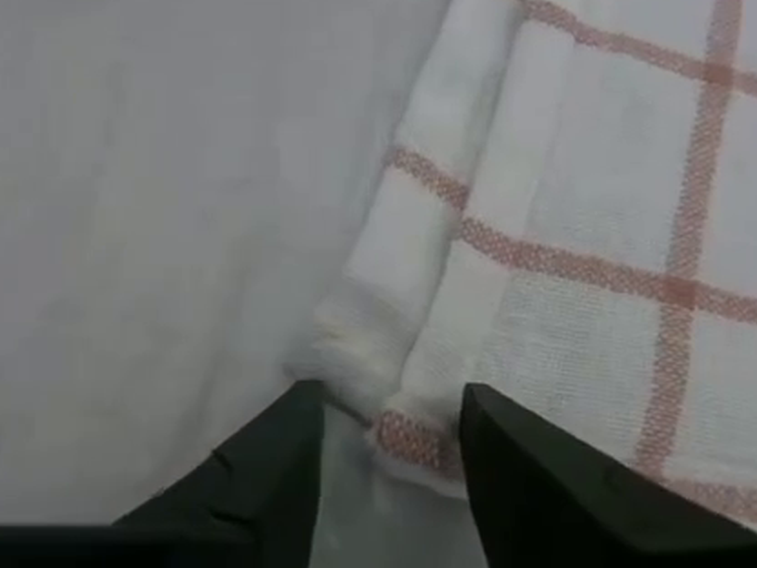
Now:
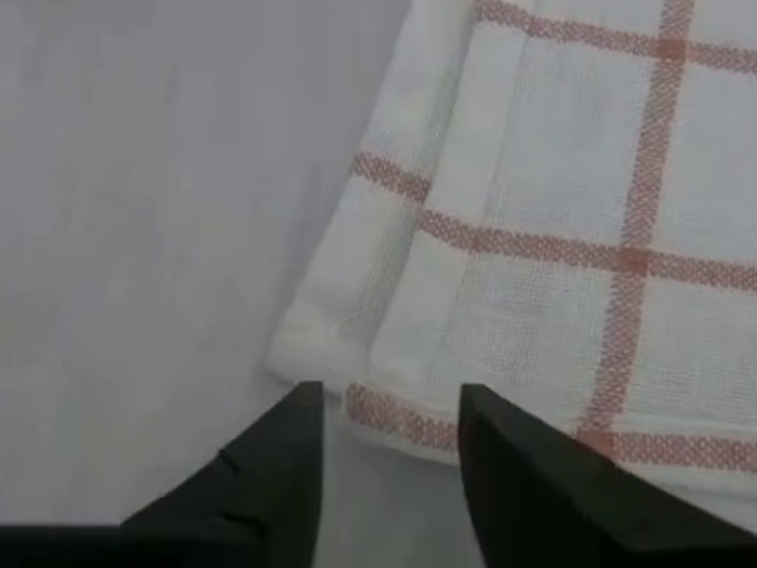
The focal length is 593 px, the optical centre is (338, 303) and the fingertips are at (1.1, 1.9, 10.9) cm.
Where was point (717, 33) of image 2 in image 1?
out of view
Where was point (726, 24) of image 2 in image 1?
out of view
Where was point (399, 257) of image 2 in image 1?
[435, 266]
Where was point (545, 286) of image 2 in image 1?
[589, 312]
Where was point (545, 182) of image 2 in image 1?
[590, 199]
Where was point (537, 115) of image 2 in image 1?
[583, 127]
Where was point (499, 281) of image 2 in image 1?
[542, 302]
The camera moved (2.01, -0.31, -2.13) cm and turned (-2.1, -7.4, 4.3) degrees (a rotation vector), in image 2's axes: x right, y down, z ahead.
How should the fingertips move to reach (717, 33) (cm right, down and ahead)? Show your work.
In image 1: out of view, so can't triangulate
Depth by eye ≈ 14.7 cm
Right of the camera = (x − centre x) × depth / focal length = (717 − 338) × 14.7 / 593 = 9.4 cm
Down from the camera = (y − centre y) × depth / focal length = (33 − 303) × 14.7 / 593 = -6.7 cm
Offset = (right, down, depth) − fingertips = (9.4, -6.7, 14.7) − (1.1, 1.9, 10.9) = (8.3, -8.6, 3.8) cm
Would closing now pinch that exact spot? no
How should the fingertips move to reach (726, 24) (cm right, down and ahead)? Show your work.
In image 1: out of view, so can't triangulate
Depth by eye ≈ 14.7 cm
Right of the camera ≈ 9.8 cm
Down from the camera ≈ -7.0 cm
Offset = (right, down, depth) − fingertips = (9.8, -7.0, 14.7) − (1.1, 1.9, 10.9) = (8.7, -8.9, 3.8) cm
Would closing now pinch that exact spot? no
